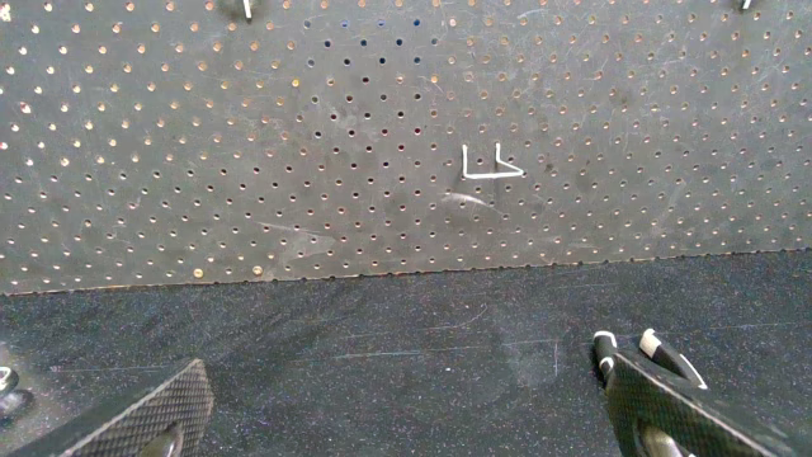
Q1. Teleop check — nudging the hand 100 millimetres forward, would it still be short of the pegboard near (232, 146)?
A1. yes

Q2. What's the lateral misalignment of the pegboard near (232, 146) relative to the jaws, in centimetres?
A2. left by 14.3 centimetres

